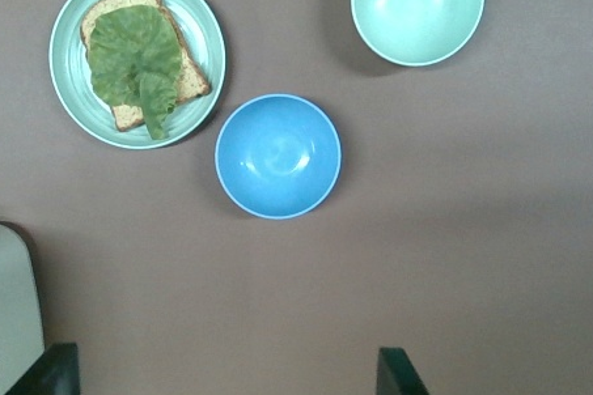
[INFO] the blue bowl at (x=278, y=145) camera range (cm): 59.3
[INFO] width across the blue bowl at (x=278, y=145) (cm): 13.6
